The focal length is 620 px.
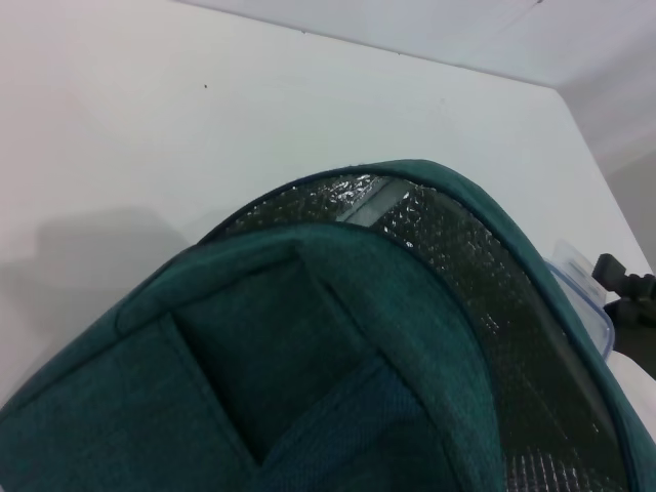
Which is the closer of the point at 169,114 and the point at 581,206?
the point at 169,114

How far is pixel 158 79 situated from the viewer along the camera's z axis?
15.73 inches

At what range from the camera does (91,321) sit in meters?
0.306

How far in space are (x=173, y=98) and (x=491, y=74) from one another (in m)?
0.460

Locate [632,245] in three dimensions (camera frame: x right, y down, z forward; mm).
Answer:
(411, -4, 833)

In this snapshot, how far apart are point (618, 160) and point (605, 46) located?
0.757m

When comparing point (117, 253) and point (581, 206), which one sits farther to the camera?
point (581, 206)

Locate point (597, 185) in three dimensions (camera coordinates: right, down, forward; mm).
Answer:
(366, -85, 836)

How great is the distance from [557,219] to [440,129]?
0.196 meters

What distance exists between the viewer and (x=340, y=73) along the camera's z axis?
1.774 ft

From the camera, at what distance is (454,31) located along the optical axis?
0.608 metres

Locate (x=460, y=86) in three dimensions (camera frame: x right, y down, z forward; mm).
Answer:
(151, -176, 680)

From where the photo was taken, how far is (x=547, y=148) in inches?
30.49

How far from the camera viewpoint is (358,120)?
1.741ft

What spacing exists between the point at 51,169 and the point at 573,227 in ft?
1.946

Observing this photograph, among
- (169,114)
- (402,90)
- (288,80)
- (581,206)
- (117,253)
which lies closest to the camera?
(117,253)

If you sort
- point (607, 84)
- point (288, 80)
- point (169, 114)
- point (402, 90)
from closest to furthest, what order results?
point (169, 114) < point (288, 80) < point (402, 90) < point (607, 84)

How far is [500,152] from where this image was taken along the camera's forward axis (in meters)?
0.686

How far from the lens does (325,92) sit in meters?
0.515

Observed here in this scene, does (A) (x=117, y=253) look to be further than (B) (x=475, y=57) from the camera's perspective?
No

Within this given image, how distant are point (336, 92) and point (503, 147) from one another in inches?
10.01

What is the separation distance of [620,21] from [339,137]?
424mm

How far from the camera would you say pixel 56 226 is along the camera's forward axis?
12.40 inches
